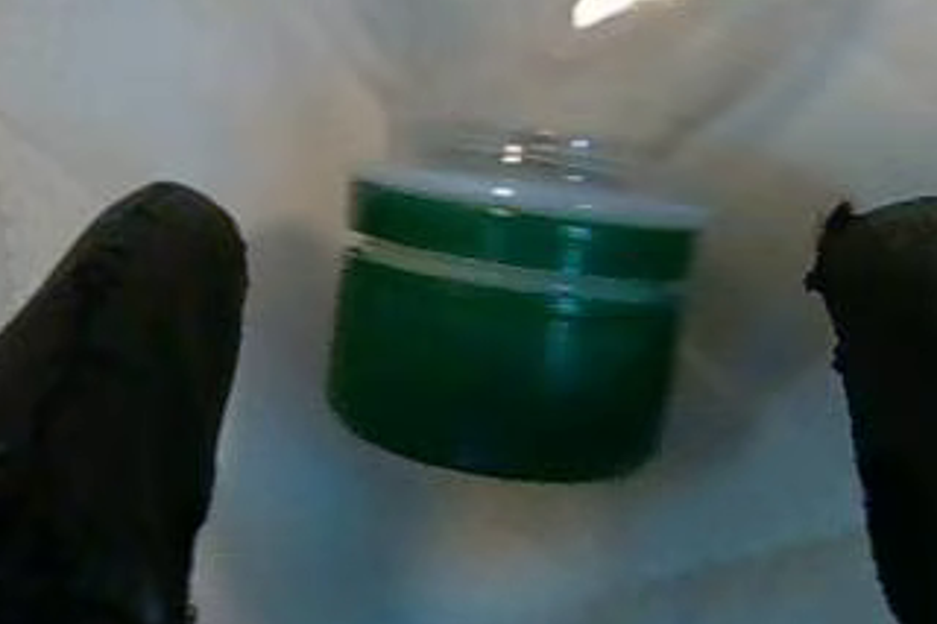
Q1. Hey, how wide's the green cap at column 510, row 323? Give it in cm. No need to be exact.
A1. Around 3cm.

Q2. What's the z-distance of the green cap at column 510, row 323 from the camera? Give it in cm. No need to be exact.
A2. Around 9cm.

